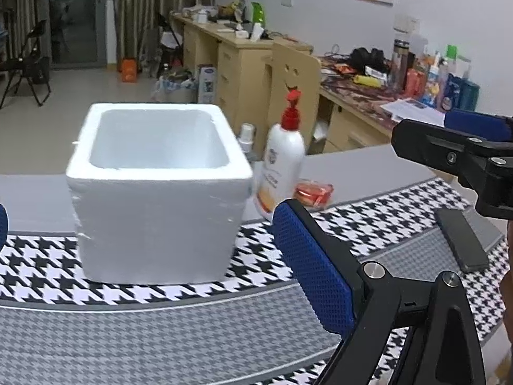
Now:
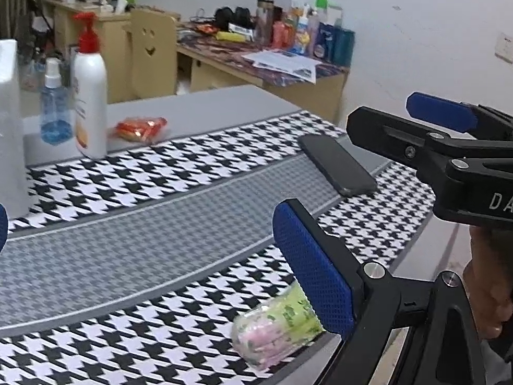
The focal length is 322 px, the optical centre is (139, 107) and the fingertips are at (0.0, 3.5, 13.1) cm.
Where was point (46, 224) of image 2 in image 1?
[239, 289]
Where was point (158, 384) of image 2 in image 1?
out of view
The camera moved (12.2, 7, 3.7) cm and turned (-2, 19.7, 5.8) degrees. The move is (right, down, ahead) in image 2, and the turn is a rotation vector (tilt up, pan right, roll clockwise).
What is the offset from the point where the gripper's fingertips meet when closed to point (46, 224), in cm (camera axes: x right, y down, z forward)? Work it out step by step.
In image 1: (239, 289)
Lens distortion: too large to triangulate
Depth by eye ≈ 32.1 cm
Right of the camera ≈ -10.0 cm
Down from the camera ≈ 12.6 cm
Offset = (right, down, depth) - fingertips = (-10.0, 12.6, 32.1) - (0.0, 3.5, 13.1) = (-10.0, 9.1, 19.0) cm
Between the fingers? no
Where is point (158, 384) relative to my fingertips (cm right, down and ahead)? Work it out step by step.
In image 1: out of view, so can't triangulate
Depth by eye ≈ 16.6 cm
Right of the camera ≈ 1.4 cm
Down from the camera ≈ 19.7 cm
Offset = (right, down, depth) - fingertips = (1.4, 19.7, 16.6) - (0.0, 3.5, 13.1) = (1.4, 16.2, 3.5) cm
Between the fingers? no
